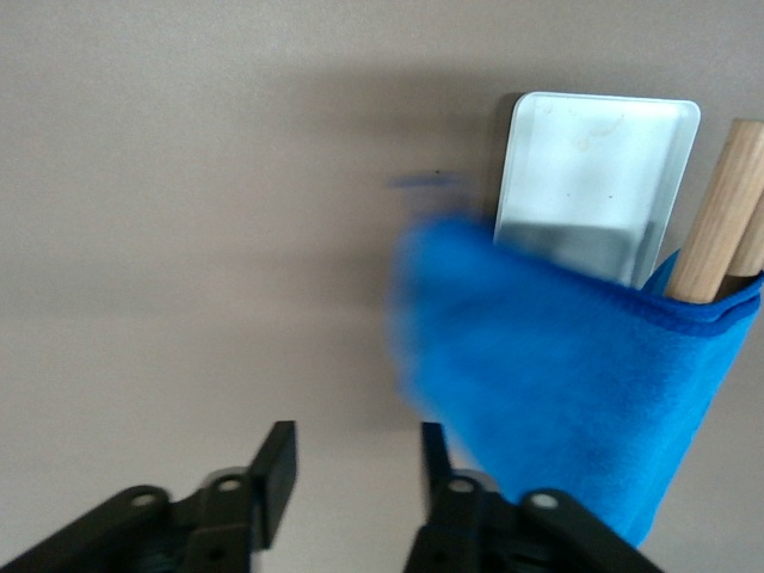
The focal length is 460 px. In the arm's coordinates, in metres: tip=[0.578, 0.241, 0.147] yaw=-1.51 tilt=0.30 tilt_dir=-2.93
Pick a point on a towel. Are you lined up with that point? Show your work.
Towel: at (562, 358)
Where the gripper would land: (358, 298)
Error right in the picture ≈ 0.098 m
Error up in the picture ≈ 0.004 m
Picture right, in the arm's axes = (cos(yaw), sin(yaw)) = (cos(-1.51), sin(-1.51)) = (0.061, -0.998)
Picture up, in the arm's axes = (-sin(yaw), cos(yaw)) = (0.998, 0.061)
Move = error right * picture right + error up * picture up = 0.098 * (0.061, -0.998) + 0.004 * (0.998, 0.061) = (0.010, -0.098) m
Target = tip + move = (0.578, 0.241) + (0.010, -0.098) = (0.588, 0.143) m
Length of the move = sqrt(0.010^2 + (-0.098)^2) = 0.099 m
Lined up (within 0.02 m)? 0.099 >= 0.02, so no
